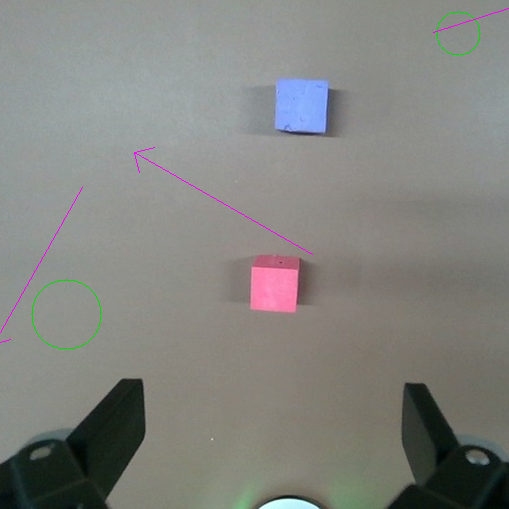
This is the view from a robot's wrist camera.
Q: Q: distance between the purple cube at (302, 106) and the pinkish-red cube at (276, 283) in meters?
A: A straight line from the purple cube at (302, 106) to the pinkish-red cube at (276, 283) would be 0.223 metres long.
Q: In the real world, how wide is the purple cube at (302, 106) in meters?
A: The real width of the purple cube at (302, 106) is roughly 0.060 metres.
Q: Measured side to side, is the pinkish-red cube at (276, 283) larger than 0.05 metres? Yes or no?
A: yes
